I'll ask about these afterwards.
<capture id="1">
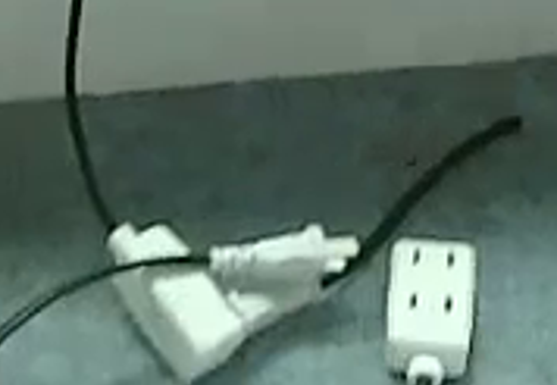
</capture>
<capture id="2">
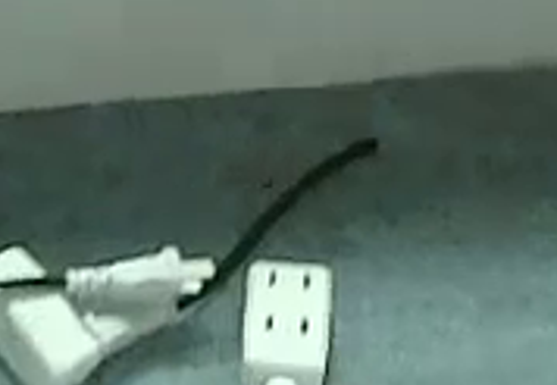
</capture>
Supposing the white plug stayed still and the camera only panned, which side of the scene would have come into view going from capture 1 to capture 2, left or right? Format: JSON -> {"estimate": "right"}
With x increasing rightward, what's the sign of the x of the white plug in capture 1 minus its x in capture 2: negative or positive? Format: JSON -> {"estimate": "positive"}
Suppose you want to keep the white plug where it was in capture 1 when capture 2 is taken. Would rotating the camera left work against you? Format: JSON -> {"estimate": "no"}
